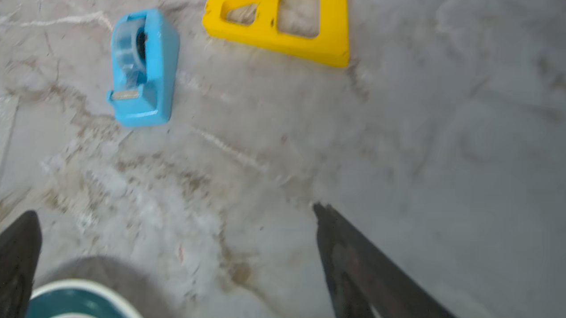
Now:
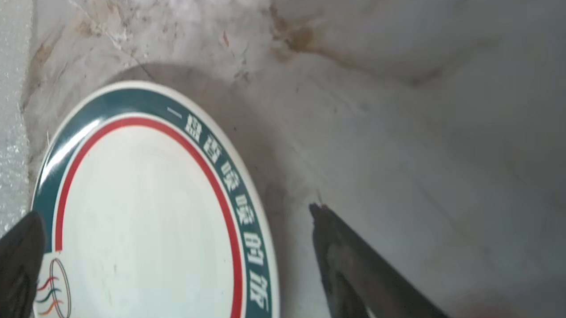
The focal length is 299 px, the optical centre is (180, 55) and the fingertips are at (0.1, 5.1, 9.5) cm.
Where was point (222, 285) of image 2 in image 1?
out of view
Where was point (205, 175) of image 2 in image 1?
out of view
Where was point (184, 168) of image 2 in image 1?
out of view
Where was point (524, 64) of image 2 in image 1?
out of view
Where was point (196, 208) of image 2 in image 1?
out of view
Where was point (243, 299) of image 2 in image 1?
out of view
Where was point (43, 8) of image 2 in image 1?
[12, 162]
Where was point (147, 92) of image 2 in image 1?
[103, 300]
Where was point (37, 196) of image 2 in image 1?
out of view
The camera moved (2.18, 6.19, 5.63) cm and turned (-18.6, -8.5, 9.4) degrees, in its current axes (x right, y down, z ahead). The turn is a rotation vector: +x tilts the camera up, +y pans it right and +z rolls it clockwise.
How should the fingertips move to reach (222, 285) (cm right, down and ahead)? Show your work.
Match in image 1: out of view, so can't triangulate
Estimated depth ≈ 15.0 cm
Right of the camera ≈ 2.1 cm
Down from the camera ≈ 10.8 cm
Offset = (right, down, depth) - fingertips = (2.1, 10.8, 15.0) - (0.1, 5.1, 9.5) = (2.0, 5.7, 5.5) cm
Between the fingers? no
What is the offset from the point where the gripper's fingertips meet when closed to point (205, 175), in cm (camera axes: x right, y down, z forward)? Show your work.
Match in image 1: out of view, so can't triangulate
Estimated depth ≈ 16.1 cm
Right of the camera ≈ 1.4 cm
Down from the camera ≈ 6.0 cm
Offset = (right, down, depth) - fingertips = (1.4, 6.0, 16.1) - (0.1, 5.1, 9.5) = (1.3, 0.9, 6.6) cm
Between the fingers? no
